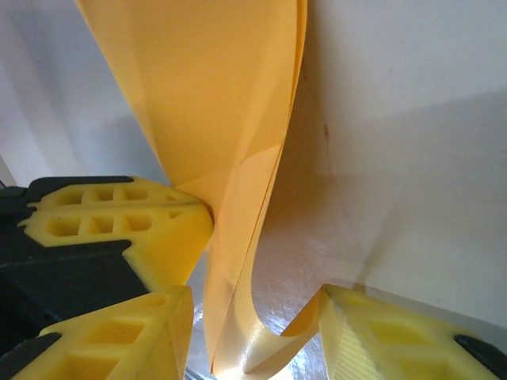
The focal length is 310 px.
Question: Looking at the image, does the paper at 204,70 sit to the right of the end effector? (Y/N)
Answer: N.

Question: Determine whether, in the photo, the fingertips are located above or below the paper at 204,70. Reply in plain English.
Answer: The fingertips appear below the paper at 204,70 in the photo.

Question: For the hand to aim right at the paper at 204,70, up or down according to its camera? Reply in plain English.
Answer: For the fingers to point right at the paper at 204,70, the wrist-cam view says move up.

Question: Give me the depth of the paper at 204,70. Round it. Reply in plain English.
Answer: The camera is separated from the paper at 204,70 by 10 cm.

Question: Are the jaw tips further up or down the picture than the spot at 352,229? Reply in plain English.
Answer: The jaw tips are further down in the picture.

